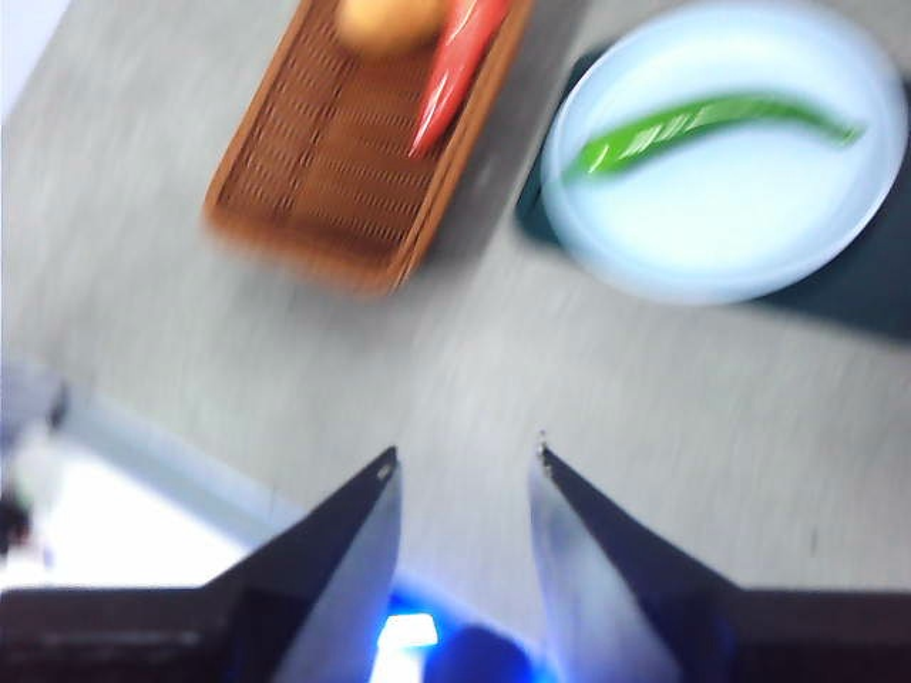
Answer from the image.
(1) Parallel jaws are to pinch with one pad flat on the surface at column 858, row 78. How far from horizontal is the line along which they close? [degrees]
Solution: 42
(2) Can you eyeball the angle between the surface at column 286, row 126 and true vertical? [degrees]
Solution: 18
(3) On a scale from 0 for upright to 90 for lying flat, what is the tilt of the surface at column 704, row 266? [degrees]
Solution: 86
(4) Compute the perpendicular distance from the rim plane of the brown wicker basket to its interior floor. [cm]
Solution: 5
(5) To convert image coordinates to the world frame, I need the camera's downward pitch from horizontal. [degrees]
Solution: 63
